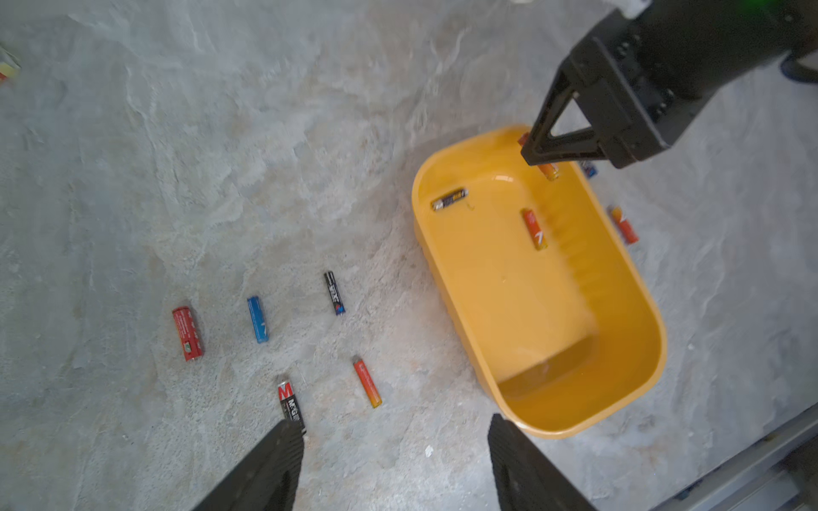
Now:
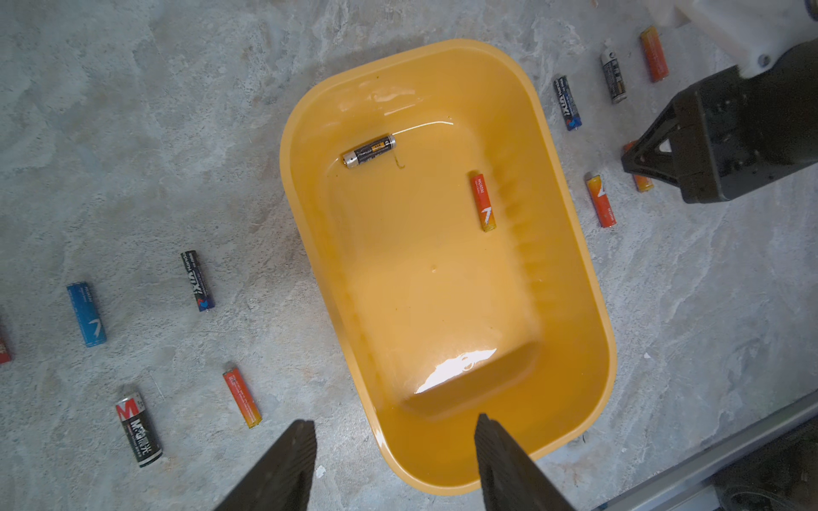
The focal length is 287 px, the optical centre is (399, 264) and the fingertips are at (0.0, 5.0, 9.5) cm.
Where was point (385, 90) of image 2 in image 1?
[463, 159]
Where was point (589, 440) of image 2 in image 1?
[656, 424]
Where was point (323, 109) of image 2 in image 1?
[430, 171]
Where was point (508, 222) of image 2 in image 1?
[556, 241]
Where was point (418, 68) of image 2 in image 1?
[487, 143]
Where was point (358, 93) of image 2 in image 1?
[450, 160]
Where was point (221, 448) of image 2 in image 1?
[349, 428]
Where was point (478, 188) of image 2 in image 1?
[529, 219]
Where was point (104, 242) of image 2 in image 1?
[270, 268]
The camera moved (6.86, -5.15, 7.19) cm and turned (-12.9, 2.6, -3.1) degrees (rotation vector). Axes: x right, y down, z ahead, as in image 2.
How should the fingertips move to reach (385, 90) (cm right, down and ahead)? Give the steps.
Match in image 1: (463, 159)
Lens distortion: small
Without the rotation = (463, 159) rotated by (12.9, -2.6, 3.1) degrees = (464, 83)
Parallax in x = 464 - 385 = 79 px
Pixels from centre = 464 - 399 = 65 px
Depth = (focal length * move right - pixels from centre * move ahead) / parallax = (287 * 6.86 - 65 * 7.19) / 79 = (1968.82 - 467.35) / 79 = 1501.47 / 79 = 19.0 cm
Right of the camera: about -1.0 cm
Down from the camera: about -10.8 cm
From the fingertips = (right, down, depth) - fingertips = (-1.0, -10.8, 19.0) - (0.0, 5.0, 9.5) = (-1.0, -15.8, 9.5) cm
Is that point where the fingertips would close? no
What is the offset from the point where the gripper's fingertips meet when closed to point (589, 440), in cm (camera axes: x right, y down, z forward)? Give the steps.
Match in image 1: (656, 424)
Lens distortion: small
Without the rotation = (656, 424) rotated by (12.9, -2.6, 3.1) degrees = (605, 355)
Parallax in y = 355 - 440 = -85 px
Pixels from centre = 355 - 264 = 91 px
Depth = (focal length * move down - pixels from centre * move ahead) / parallax = (287 * (-5.15) - 91 * 7.19) / (-85) = (-1478.05 - 654.29) / (-85) = -2132.34 / (-85) = 25.1 cm
Right of the camera: about 16.7 cm
Down from the camera: about 14.4 cm
From the fingertips = (right, down, depth) - fingertips = (16.7, 14.4, 25.1) - (0.0, 5.0, 9.5) = (16.7, 9.4, 15.6) cm
Is that point where the fingertips would close? no
